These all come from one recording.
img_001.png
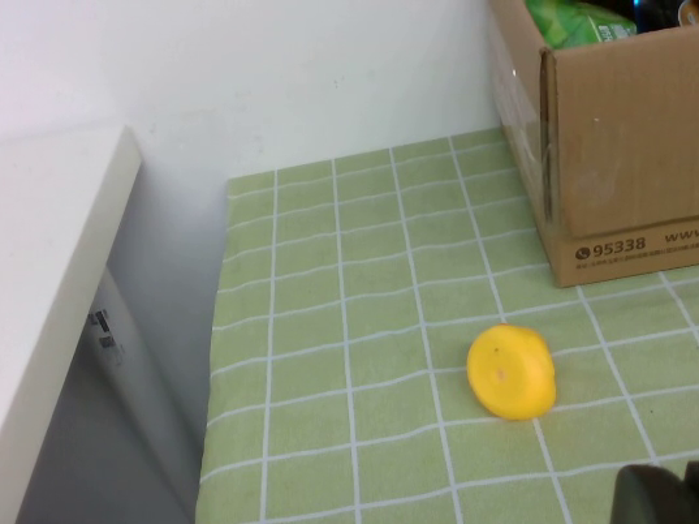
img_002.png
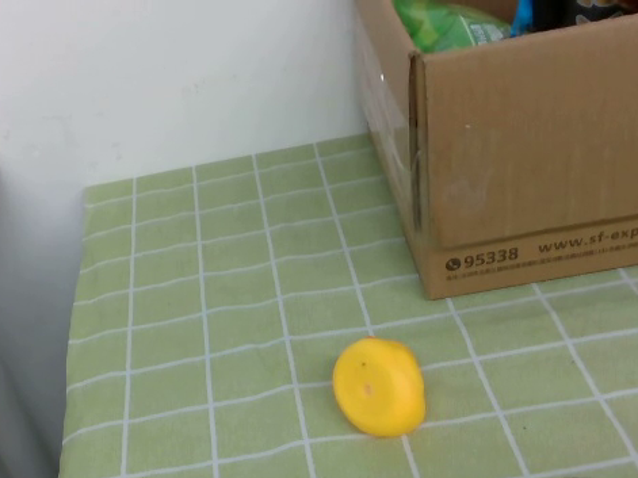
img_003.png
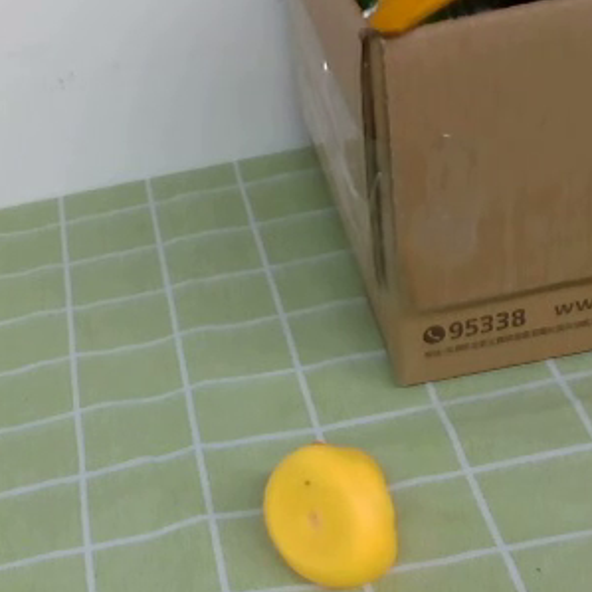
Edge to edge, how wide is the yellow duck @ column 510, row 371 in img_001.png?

0.048 m

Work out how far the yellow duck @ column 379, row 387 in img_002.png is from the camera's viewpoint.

0.410 m

